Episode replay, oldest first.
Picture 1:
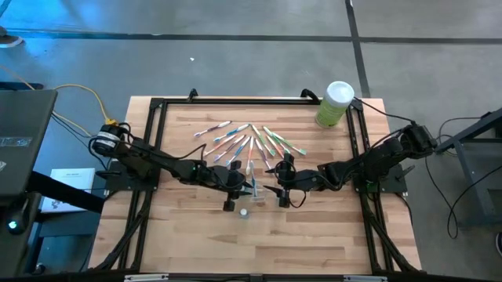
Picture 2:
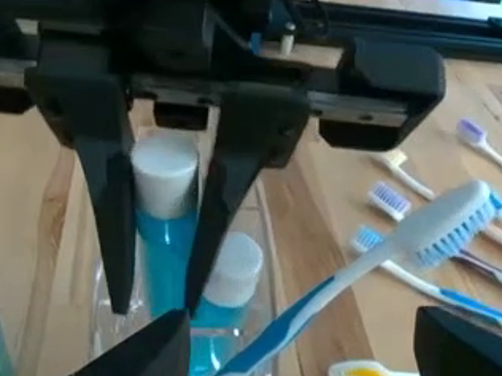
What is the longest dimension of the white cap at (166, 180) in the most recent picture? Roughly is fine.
1 inch
